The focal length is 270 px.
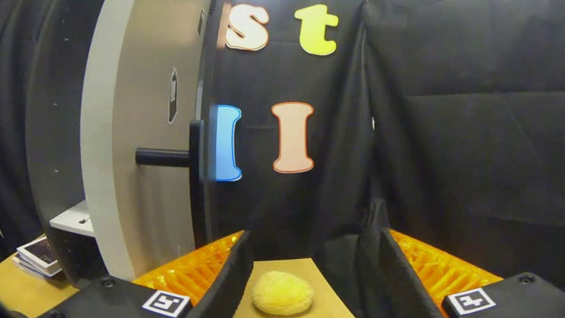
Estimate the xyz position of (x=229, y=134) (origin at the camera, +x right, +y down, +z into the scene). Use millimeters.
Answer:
(-182, -91, 903)

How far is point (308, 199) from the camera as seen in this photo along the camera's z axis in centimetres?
104.3

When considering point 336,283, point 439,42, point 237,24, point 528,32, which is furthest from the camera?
point 336,283

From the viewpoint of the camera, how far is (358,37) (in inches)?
39.40

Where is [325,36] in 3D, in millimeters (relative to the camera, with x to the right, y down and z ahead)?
(172, -573, 981)

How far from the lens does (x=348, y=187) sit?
103.0 cm

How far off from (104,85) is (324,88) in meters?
0.975

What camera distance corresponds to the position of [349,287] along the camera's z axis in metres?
0.990

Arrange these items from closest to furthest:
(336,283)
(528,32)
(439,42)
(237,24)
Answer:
(528,32) → (439,42) → (237,24) → (336,283)

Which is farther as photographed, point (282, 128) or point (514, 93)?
point (282, 128)

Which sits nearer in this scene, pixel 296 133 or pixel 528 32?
pixel 528 32

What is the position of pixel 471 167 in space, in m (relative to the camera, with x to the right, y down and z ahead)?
(0.516, 0.046, 0.600)

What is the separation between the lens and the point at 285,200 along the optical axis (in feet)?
3.358

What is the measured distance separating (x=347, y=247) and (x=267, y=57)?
926mm

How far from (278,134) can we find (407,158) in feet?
1.565

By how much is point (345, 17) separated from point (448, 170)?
2.780ft

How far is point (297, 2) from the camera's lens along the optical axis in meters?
0.946

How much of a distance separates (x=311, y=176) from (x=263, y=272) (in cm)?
45.6

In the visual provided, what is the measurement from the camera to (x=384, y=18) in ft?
2.878

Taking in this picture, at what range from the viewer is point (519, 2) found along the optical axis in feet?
1.248

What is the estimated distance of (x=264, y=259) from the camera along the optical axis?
1.021m

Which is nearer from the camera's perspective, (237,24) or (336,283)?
(237,24)

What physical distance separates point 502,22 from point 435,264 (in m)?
0.801
